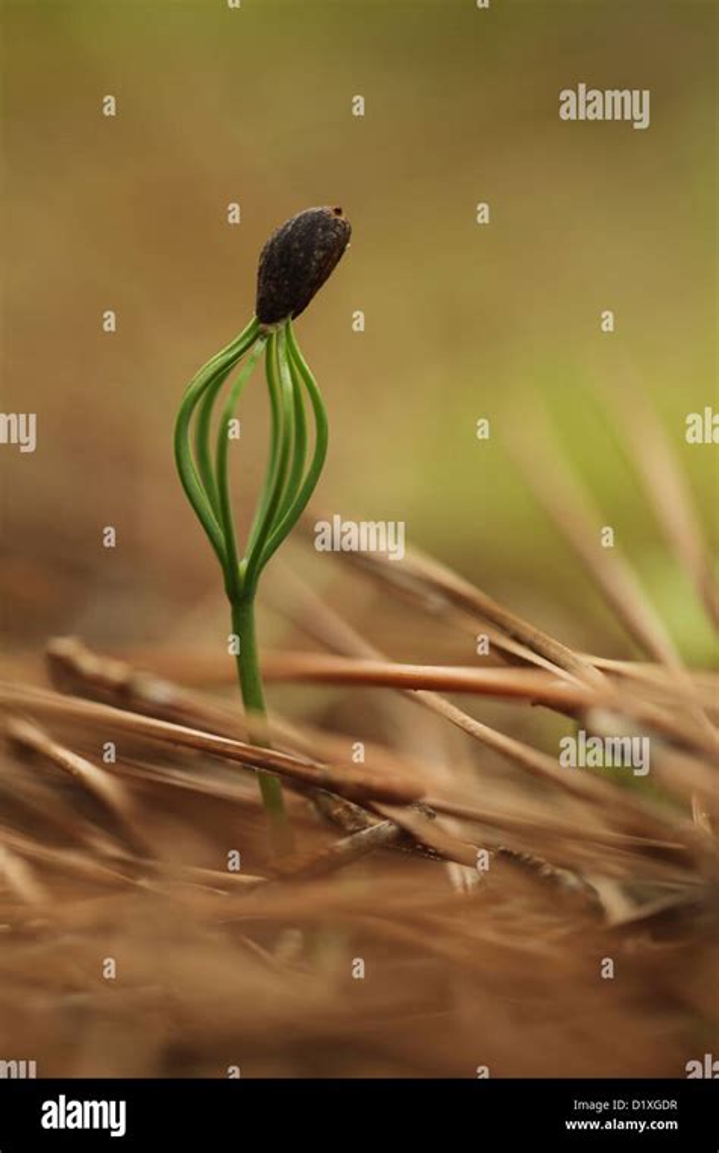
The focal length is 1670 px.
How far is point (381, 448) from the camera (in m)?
0.160
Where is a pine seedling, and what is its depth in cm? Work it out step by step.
Location: (288, 440)
Opposite edges: (275, 832), (293, 217)
Size in pixels = √((293 − 275)² + (832 − 217)²) = 615 px
Actual size ≈ 3.9 cm
Distance = focal length × actual size / size in pixels = 1670 × 3.9 / 615 = 10.6 cm
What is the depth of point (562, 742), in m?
0.126
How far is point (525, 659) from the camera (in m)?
0.110
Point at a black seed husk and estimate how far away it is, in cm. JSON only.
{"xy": [299, 261], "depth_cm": 10.3}
